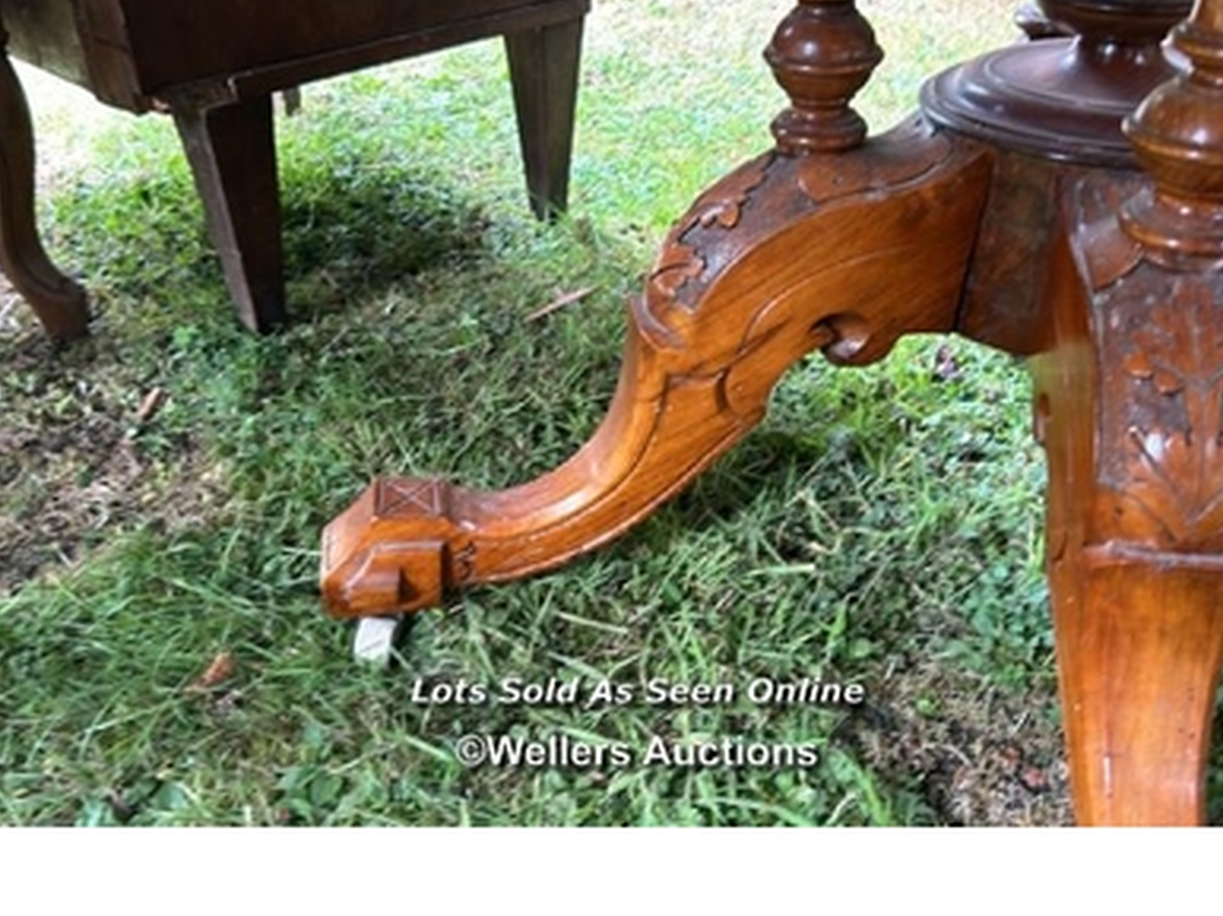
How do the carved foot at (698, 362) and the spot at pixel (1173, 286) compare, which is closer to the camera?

the spot at pixel (1173, 286)

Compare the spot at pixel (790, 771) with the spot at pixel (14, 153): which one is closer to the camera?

the spot at pixel (790, 771)

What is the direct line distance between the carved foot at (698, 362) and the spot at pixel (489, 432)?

approximately 282mm

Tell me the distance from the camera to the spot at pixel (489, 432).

approximately 1109mm

